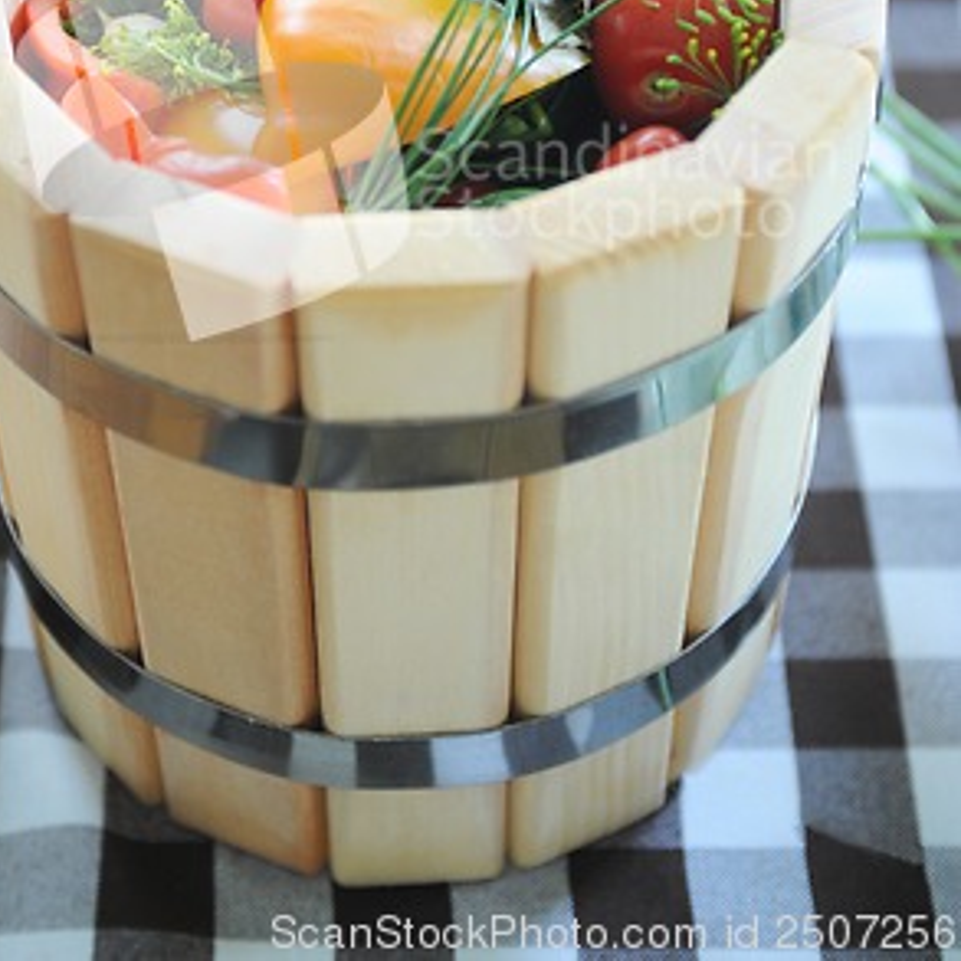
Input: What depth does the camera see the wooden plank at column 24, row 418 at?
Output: The wooden plank at column 24, row 418 sits about 86.7 cm away.
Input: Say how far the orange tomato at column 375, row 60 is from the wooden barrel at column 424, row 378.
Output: I'd say 9.9 cm.
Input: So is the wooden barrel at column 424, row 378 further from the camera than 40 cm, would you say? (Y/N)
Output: Y
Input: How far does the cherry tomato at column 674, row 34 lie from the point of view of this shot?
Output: Estimated at 86.6 cm.
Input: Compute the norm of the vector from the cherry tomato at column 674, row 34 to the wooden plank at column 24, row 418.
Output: It's about 19.2 cm.
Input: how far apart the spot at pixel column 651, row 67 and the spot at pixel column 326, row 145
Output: Close to 9.0 cm.
